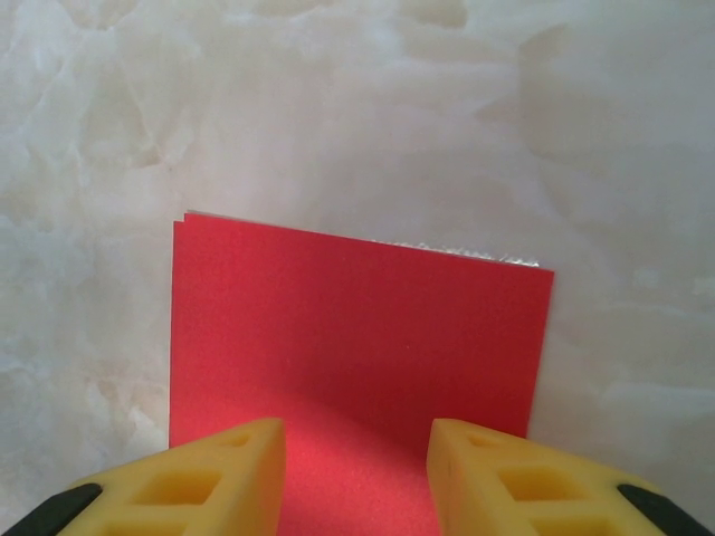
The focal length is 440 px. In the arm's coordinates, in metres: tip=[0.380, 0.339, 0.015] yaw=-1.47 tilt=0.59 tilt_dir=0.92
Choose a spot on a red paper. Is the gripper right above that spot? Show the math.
Red paper: pixel (359, 341)
Going straight down, the gripper lands at: (373, 427)
Offset right in the picture ≈ -0.003 m
Offset up in the picture ≈ 0.019 m
Picture right, in the arm's axes = (cos(yaw), sin(yaw)) = (cos(-1.47), sin(-1.47)) = (0.101, -0.995)
Picture up, in the arm's axes = (-sin(yaw), cos(yaw)) = (0.995, 0.101)
Move = offset right * picture right + offset up * picture up = -0.003 * (0.101, -0.995) + 0.019 * (0.995, 0.101) = (0.019, 0.005) m
Target = tip + move = (0.380, 0.339) + (0.019, 0.005) = (0.399, 0.344) m
Distance to move = sqrt(0.019^2 + 0.005^2) = 0.01965 m
Lined up (within 0.02 m)? 0.01965 < 0.02, so yes
